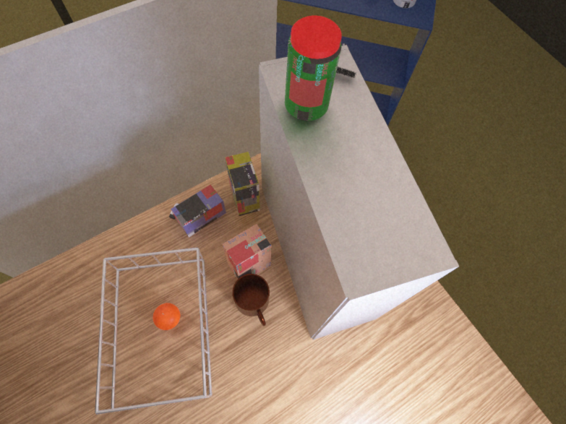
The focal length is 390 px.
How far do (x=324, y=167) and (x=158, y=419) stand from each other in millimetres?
687

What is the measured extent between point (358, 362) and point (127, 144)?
0.917 meters

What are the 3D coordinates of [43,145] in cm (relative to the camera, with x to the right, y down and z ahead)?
(-63.6, -17.6, 102.9)

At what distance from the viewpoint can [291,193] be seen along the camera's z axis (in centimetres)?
71.3

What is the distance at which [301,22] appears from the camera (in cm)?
53.6

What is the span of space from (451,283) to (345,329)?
1258mm

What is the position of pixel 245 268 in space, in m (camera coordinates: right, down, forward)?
(-0.088, 0.133, 0.911)

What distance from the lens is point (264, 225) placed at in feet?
3.530

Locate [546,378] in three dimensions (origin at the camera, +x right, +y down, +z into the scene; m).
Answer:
(1.244, 0.784, 1.816)

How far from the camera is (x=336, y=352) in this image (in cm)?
94.4

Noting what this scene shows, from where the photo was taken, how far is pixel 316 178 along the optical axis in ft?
1.989

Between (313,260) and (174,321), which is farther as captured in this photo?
(174,321)

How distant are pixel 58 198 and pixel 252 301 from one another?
0.728m

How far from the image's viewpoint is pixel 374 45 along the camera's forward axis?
181.6 cm

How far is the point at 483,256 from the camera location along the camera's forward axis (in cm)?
205.8

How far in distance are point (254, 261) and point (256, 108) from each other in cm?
71.2

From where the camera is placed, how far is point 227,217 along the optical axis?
1.081 m

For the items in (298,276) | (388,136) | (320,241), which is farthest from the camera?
(298,276)

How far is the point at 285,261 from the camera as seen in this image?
1.030 metres

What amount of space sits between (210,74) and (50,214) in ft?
2.273

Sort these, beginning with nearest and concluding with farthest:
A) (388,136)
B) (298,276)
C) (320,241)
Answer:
(320,241) < (388,136) < (298,276)

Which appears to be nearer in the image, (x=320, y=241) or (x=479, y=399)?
(x=320, y=241)
